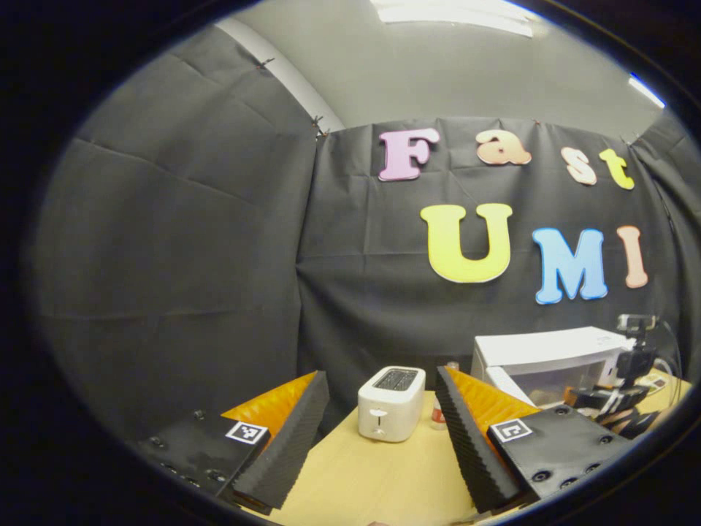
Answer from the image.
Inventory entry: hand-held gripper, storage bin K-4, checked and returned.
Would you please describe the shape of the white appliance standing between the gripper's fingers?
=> It is a boxy shape with rounded corners and edges.
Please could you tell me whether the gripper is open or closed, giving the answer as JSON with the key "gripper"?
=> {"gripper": "open"}
Estimate depth: the microwave at x=542, y=351.
=> ~37.3 centimeters
How much distance separates the camera from the surface at x=579, y=267?
=> ~57.7 centimeters
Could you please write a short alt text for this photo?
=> A fisheye view past two gripper fingers shows a table with white appliances in front of a black curtain decorated with colourful letters.
Is the surface at x=466, y=291 nearer to the camera than the white toaster at x=392, y=402, or the other way round?
=> the white toaster at x=392, y=402
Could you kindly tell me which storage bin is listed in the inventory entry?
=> Bin K-4
Checking: how far is the surface at x=312, y=122 from my camera right now?
=> ~114.5 centimeters
